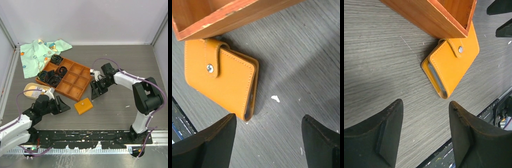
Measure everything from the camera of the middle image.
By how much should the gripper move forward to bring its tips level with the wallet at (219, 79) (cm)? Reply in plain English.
The fingertips would come level with the wallet at (219, 79) after a forward move of 5.3 centimeters.
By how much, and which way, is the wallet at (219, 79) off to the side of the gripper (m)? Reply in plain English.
To line the gripper up with the wallet at (219, 79), it needs to move 0.053 meters to the left.
